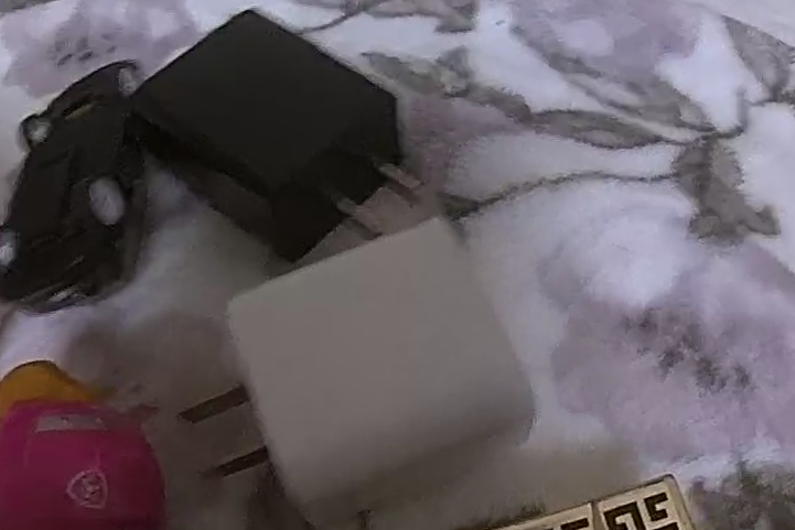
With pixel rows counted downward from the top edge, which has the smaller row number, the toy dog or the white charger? The white charger
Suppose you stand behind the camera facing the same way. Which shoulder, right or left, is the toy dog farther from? Right
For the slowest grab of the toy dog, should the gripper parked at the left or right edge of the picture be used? Right
